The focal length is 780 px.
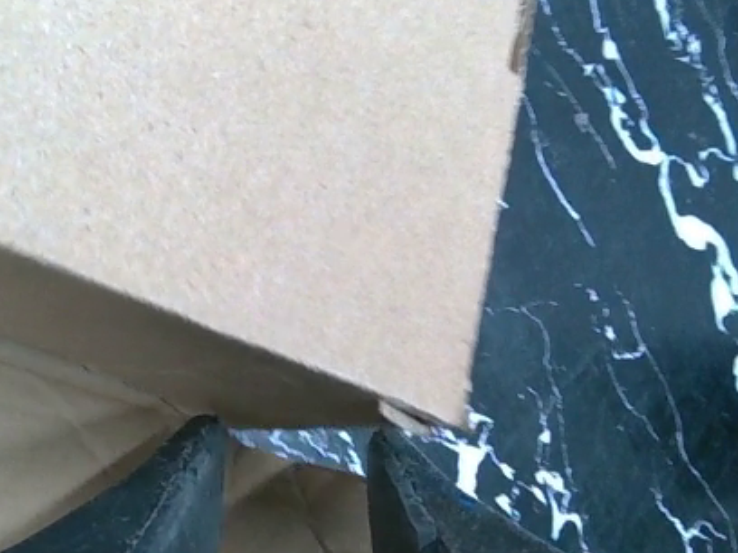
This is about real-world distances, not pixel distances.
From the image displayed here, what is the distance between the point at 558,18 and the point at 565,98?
2.5 cm

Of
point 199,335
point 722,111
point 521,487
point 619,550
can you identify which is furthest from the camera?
point 722,111

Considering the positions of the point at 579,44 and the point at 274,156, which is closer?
the point at 274,156

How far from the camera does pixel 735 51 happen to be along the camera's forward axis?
322 millimetres

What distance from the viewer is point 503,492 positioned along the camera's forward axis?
0.208 metres

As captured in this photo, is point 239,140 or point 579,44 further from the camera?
point 579,44

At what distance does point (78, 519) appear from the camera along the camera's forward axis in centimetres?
9.1

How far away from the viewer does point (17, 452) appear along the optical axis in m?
0.132

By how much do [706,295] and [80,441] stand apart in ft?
0.744

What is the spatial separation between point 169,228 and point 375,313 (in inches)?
1.26

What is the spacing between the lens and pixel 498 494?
20.7cm

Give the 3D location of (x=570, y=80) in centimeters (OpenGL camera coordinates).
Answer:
(6.1, 6.0, -25.2)

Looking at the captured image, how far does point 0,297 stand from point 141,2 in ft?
0.142

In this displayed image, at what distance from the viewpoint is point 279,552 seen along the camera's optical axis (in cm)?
16.4

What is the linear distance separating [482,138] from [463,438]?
0.098m

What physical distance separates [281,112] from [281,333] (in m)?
0.030

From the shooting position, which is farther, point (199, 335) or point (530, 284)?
point (530, 284)

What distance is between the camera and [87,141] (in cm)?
9.1

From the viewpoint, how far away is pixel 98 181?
9.1cm

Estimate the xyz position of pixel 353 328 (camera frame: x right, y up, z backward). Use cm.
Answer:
(-0.2, -0.7, -10.9)

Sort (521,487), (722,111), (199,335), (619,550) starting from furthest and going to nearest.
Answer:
(722,111) → (619,550) → (521,487) → (199,335)

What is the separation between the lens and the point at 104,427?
0.142 meters

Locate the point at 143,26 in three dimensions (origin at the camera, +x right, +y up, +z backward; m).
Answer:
(-0.028, 0.031, -0.098)
